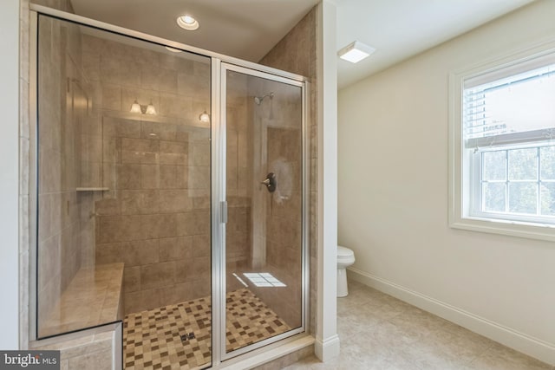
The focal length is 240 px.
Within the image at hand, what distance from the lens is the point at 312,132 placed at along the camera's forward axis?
5.62 ft

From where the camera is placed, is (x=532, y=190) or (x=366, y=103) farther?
(x=366, y=103)

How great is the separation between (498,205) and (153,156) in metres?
2.88

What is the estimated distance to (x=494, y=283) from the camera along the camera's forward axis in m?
1.79

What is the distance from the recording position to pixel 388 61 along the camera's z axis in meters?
2.38

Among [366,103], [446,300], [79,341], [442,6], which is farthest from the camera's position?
[366,103]

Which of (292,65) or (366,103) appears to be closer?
(292,65)

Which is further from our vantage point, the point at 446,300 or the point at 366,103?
the point at 366,103

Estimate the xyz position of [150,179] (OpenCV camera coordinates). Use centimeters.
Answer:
(-114, -5, 213)

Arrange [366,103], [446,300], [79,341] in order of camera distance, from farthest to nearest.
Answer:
1. [366,103]
2. [446,300]
3. [79,341]

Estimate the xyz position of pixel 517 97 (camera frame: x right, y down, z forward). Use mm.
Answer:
(1764, -644, 1741)

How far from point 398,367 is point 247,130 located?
75.6 inches

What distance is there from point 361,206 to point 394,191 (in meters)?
0.47

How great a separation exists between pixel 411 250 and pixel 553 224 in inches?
39.3

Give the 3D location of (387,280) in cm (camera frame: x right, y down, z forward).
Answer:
(118, 103, 254)

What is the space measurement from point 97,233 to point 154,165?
70 centimetres

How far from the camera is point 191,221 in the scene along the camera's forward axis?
210cm

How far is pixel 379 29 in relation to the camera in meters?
1.86

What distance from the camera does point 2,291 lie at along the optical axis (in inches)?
35.8

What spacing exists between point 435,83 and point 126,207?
2948mm

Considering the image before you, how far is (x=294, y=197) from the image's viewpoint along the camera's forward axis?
185cm

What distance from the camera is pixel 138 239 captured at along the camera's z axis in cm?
210

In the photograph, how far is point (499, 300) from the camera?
1.76 m
